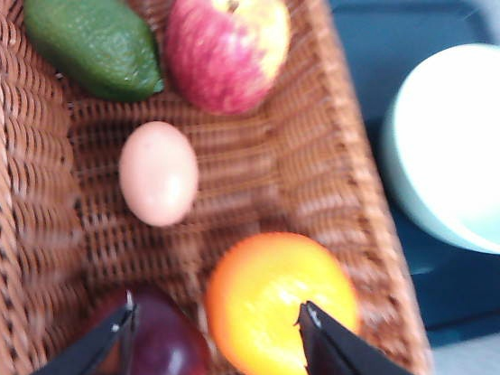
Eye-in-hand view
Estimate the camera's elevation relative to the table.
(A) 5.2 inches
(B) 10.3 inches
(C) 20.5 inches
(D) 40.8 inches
B
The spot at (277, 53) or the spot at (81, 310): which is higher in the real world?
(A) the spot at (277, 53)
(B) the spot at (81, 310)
A
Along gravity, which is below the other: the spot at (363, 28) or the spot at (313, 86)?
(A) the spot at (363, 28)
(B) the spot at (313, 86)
A
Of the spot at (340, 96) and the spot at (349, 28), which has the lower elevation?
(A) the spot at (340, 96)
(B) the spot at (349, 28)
B
